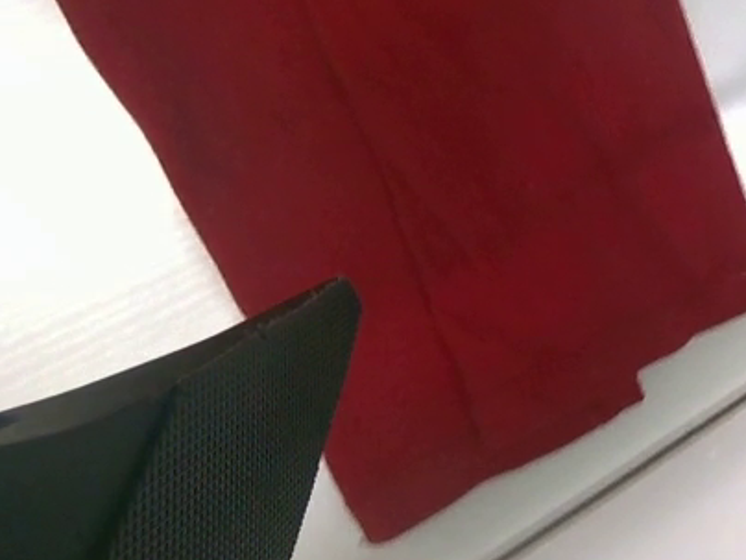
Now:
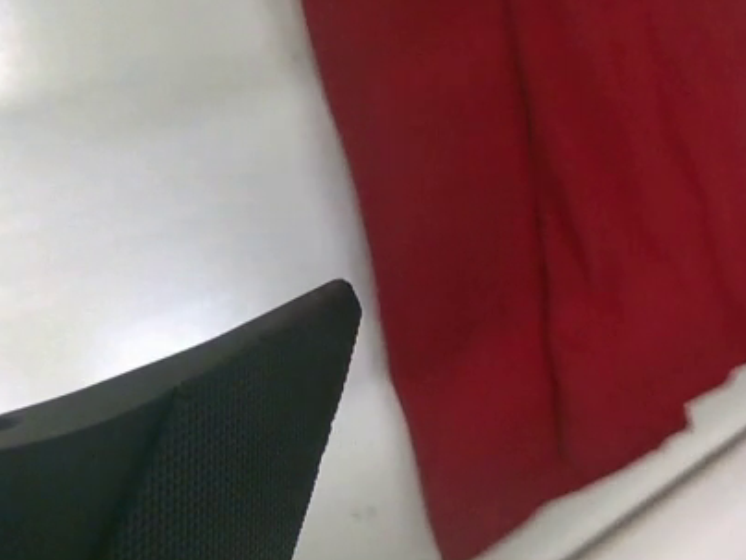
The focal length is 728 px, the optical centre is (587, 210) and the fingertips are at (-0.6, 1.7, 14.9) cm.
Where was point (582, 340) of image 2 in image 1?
[478, 320]
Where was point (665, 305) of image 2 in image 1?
[581, 276]
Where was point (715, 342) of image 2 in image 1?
[664, 311]
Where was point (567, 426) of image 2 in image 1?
[478, 405]
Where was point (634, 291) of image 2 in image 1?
[534, 265]
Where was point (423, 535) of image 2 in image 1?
[343, 512]
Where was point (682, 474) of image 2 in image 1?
[655, 448]
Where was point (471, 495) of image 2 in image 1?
[382, 475]
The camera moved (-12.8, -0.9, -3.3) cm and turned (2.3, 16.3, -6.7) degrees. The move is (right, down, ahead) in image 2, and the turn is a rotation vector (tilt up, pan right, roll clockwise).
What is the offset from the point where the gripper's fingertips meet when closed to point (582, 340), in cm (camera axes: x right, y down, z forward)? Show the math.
In image 1: (478, 320)
Lens distortion: small
Without the rotation = (478, 320) rotated by (-2.3, -16.3, 6.7) degrees = (233, 334)
Parallax in x = 233 - 582 = -349 px
Pixels from centre = 233 - 587 = -354 px
Depth = (focal length * move right - pixels from centre * move ahead) / parallax = (728 * (-12.8) - (-354) * (-3.3)) / (-349) = (-9318.4 - 1168.2) / (-349) = -10486.6 / (-349) = 30.0 cm
Right of the camera = (x - centre x) * depth / focal length = (582 - 587) * 30.0 / 728 = -0.2 cm
Down from the camera = (y - centre y) * depth / focal length = (340 - 210) * 30.0 / 728 = 5.4 cm
From the fingertips = (right, down, depth) - fingertips = (-0.2, 5.4, 30.0) - (-0.6, 1.7, 14.9) = (0.4, 3.7, 15.1) cm
Between the fingers? no
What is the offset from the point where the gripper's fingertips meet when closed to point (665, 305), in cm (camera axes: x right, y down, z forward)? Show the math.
In image 1: (581, 276)
Lens distortion: small
Without the rotation = (581, 276) rotated by (-2.3, -16.3, 6.7) degrees = (357, 296)
Parallax in x = 357 - 665 = -308 px
Pixels from centre = 357 - 587 = -230 px
Depth = (focal length * move right - pixels from centre * move ahead) / parallax = (728 * (-12.8) - (-230) * (-3.3)) / (-308) = (-9318.4 - 759) / (-308) = -10077.4 / (-308) = 32.7 cm
Right of the camera = (x - centre x) * depth / focal length = (665 - 587) * 32.7 / 728 = 3.5 cm
Down from the camera = (y - centre y) * depth / focal length = (305 - 210) * 32.7 / 728 = 4.3 cm
From the fingertips = (right, down, depth) - fingertips = (3.5, 4.3, 32.7) - (-0.6, 1.7, 14.9) = (4.1, 2.6, 17.8) cm
Between the fingers? no
